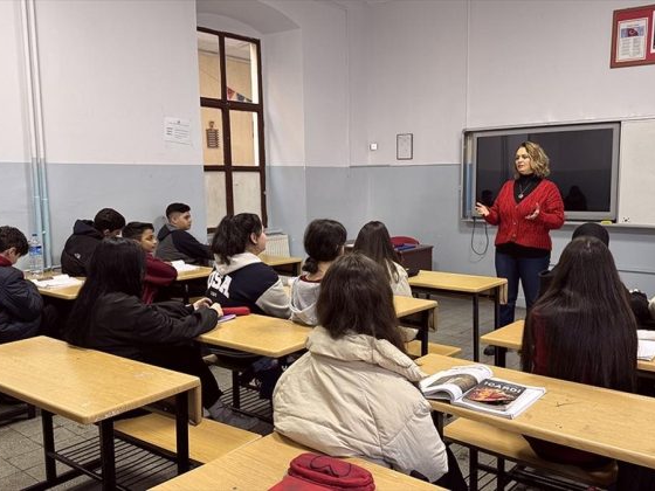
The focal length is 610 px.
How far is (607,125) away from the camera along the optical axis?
5552 mm

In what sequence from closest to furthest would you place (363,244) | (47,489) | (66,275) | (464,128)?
(47,489) → (363,244) → (66,275) → (464,128)

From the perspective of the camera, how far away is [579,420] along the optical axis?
5.27ft

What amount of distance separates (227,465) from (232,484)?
10 centimetres

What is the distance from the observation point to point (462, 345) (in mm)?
4801

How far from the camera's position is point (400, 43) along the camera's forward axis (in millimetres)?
6940

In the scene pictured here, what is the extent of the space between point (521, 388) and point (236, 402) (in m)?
2.00

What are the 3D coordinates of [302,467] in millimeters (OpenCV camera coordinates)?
(-56, 496, 1372)

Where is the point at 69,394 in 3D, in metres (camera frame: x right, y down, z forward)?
(-0.79, 0.45, 1.88)

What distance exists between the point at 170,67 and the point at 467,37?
10.1 feet

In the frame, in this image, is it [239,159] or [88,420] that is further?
[239,159]

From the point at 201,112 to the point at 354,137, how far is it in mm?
2016

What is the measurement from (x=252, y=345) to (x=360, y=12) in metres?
5.84

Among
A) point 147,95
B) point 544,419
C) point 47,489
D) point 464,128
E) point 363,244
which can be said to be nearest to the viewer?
point 544,419

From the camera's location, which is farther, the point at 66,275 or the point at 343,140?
the point at 343,140

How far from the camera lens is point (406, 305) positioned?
3.00 metres

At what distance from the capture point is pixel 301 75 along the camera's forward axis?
6692mm

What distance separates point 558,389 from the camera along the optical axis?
1.83m

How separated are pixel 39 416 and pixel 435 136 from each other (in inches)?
190

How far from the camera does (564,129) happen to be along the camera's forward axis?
5.79m

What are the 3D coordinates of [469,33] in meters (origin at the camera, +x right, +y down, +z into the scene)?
(1.49, -2.22, 6.37)

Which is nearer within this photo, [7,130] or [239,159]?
[7,130]

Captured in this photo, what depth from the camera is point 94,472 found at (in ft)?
8.18
